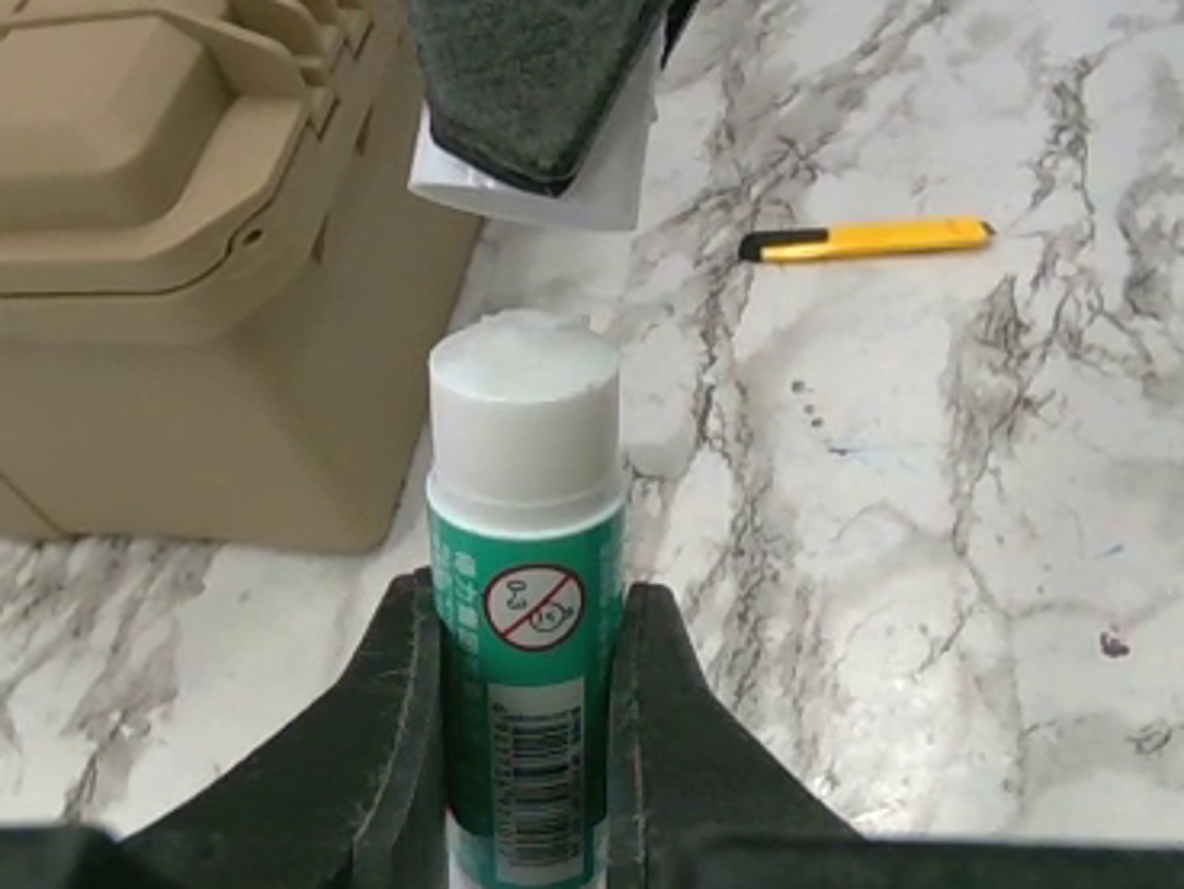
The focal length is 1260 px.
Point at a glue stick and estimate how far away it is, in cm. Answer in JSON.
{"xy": [524, 389], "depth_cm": 11.0}
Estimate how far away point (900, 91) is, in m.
0.60
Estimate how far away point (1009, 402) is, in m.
0.48
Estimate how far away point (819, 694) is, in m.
0.42
